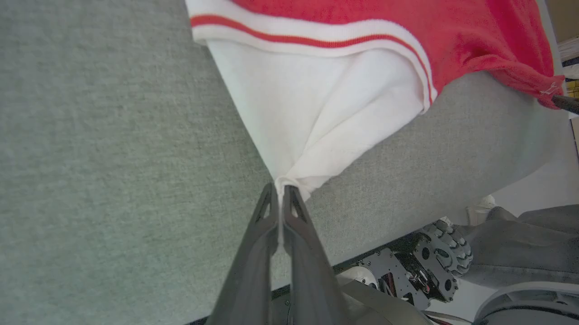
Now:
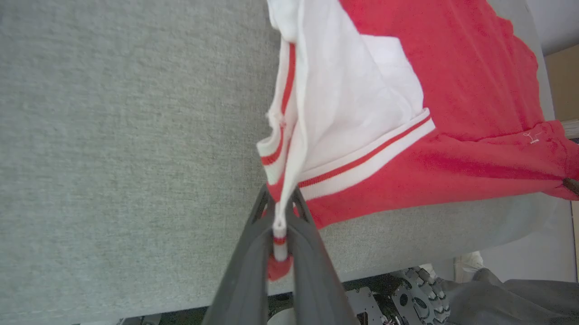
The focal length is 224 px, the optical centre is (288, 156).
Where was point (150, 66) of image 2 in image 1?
[95, 49]
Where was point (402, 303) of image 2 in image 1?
[425, 256]
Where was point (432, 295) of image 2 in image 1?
[453, 243]
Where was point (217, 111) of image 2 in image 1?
[192, 91]
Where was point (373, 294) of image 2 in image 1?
[395, 254]
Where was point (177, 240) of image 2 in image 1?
[181, 250]
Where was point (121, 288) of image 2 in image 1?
[132, 314]
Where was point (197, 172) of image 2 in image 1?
[185, 168]
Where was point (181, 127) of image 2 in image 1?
[152, 119]
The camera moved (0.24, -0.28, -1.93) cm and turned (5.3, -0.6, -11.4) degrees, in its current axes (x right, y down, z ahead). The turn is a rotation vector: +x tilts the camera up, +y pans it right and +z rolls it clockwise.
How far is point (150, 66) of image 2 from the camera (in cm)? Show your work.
Match in image 1: (95, 49)
Lens distortion: too large to triangulate
Depth by eye ≈ 10.5 cm
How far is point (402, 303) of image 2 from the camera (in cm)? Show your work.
Match in image 1: (425, 256)
Lens distortion: small
Without the rotation = (425, 256) rotated by (-5.3, 0.6, 11.4) degrees = (410, 310)
Shift in x = 410 - 402 = 8 px, too small to triangulate
Depth by eye ≈ 41.7 cm
